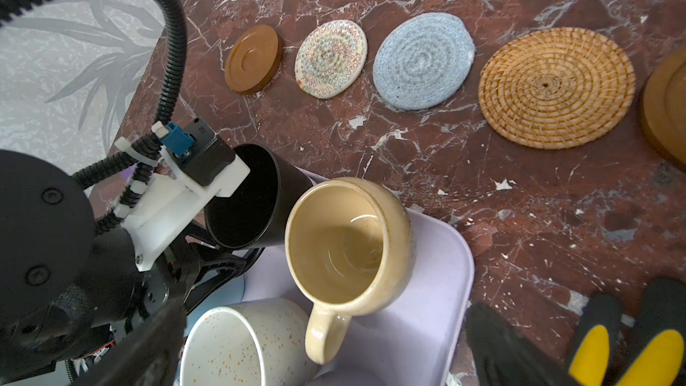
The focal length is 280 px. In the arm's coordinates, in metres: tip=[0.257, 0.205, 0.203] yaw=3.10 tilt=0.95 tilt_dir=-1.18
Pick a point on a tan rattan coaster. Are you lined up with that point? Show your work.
Tan rattan coaster: pixel (557, 80)
Spot straight below the gripper: (426, 284)
Offset right in the image ≈ 0.129 m
Offset up in the image ≈ 0.152 m
Image right, in the arm's axes = (cos(yaw), sin(yaw)) = (cos(3.10), sin(3.10)) = (-0.999, 0.042)
Image up, in the arm's axes = (-sin(yaw), cos(yaw)) = (-0.042, -0.999)
Move = offset right × image right + offset up × image up = 0.129 × (-0.999, 0.042) + 0.152 × (-0.042, -0.999) = (-0.135, -0.146) m
Target = tip + move = (0.257, 0.205) + (-0.135, -0.146) = (0.122, 0.059) m
Length of the move = √((-0.135)² + (-0.146)²) = 0.199 m
Lined up (within 0.02 m)? 0.199 ≥ 0.02, so no
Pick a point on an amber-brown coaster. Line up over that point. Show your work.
Amber-brown coaster: pixel (254, 58)
Spot straight below the gripper: (426, 284)
Offset right in the image ≈ -0.218 m
Offset up in the image ≈ 0.301 m
Image right, in the arm's axes = (cos(yaw), sin(yaw)) = (cos(3.10), sin(3.10)) = (-0.999, 0.042)
Image up, in the arm's axes = (-sin(yaw), cos(yaw)) = (-0.042, -0.999)
Move = offset right × image right + offset up × image up = -0.218 × (-0.999, 0.042) + 0.301 × (-0.042, -0.999) = (0.205, -0.310) m
Target = tip + move = (0.257, 0.205) + (0.205, -0.310) = (0.462, -0.105) m
Length of the move = √(0.205² + (-0.310)²) = 0.372 m
Lined up to begin with (within 0.02 m)? 0.372 ≥ 0.02, so no
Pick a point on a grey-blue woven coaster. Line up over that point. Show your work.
Grey-blue woven coaster: pixel (425, 56)
Spot straight below the gripper: (426, 284)
Offset right in the image ≈ 0.028 m
Offset up in the image ≈ 0.212 m
Image right, in the arm's axes = (cos(yaw), sin(yaw)) = (cos(3.10), sin(3.10)) = (-0.999, 0.042)
Image up, in the arm's axes = (-sin(yaw), cos(yaw)) = (-0.042, -0.999)
Move = offset right × image right + offset up × image up = 0.028 × (-0.999, 0.042) + 0.212 × (-0.042, -0.999) = (-0.037, -0.211) m
Target = tip + move = (0.257, 0.205) + (-0.037, -0.211) = (0.220, -0.006) m
Length of the move = √((-0.037)² + (-0.211)²) = 0.214 m
Lined up to begin with (within 0.02 m)? 0.214 ≥ 0.02, so no
